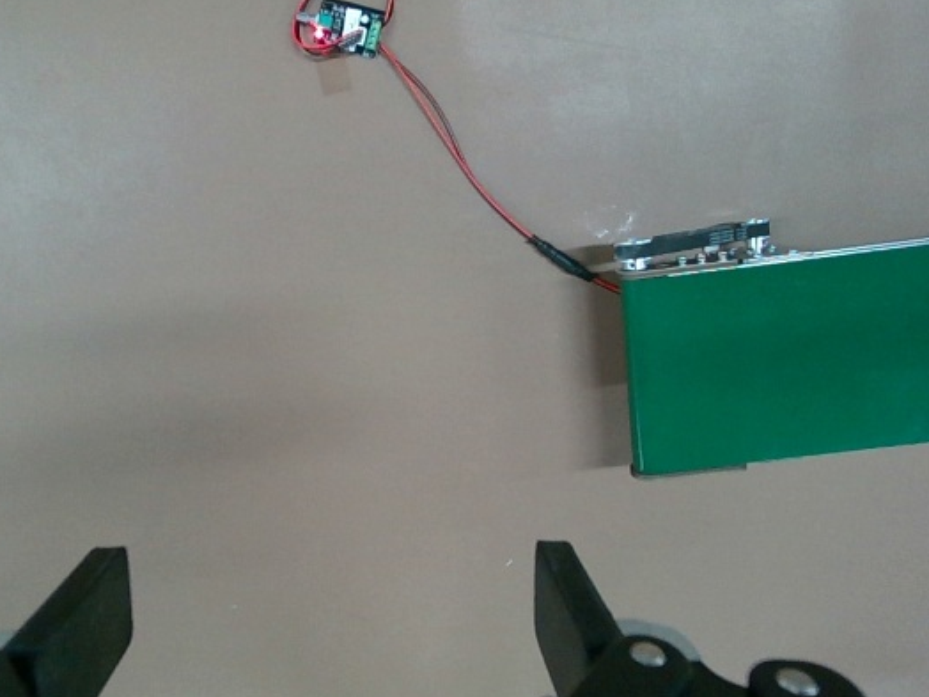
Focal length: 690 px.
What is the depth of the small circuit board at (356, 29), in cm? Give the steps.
Real size: about 4.8 cm
Opposite edges: (317, 19), (379, 35)
Size in pixels = sqrt((379 - 317)^2 + (35 - 19)^2) = 64 px
Distance = focal length * real size / size in pixels = 690 * 4.8 / 64 = 51.8 cm
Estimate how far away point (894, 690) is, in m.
0.607
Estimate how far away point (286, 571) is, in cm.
60.9
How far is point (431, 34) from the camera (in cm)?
52.7
